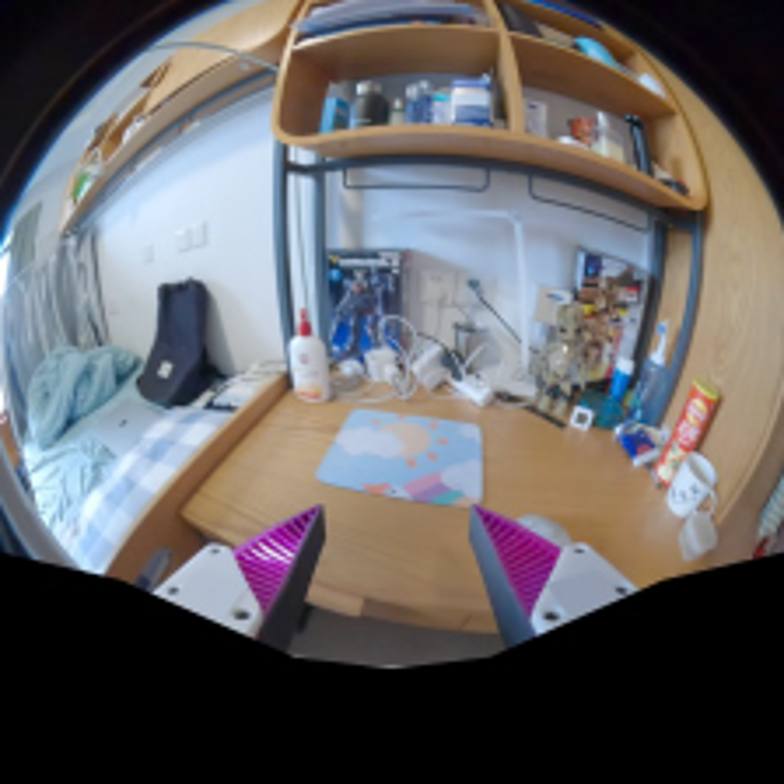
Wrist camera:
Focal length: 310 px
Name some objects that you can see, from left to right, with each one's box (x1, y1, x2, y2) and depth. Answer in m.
- black bag: [136, 280, 214, 406]; 0.889 m
- wooden shelf: [287, 126, 704, 210]; 0.394 m
- white pump bottle: [290, 308, 329, 402]; 0.600 m
- blue mouse pad: [315, 410, 483, 508]; 0.502 m
- robot figure box: [326, 248, 406, 360]; 0.692 m
- white power strip: [452, 374, 494, 406]; 0.639 m
- blue bottle: [630, 322, 668, 424]; 0.514 m

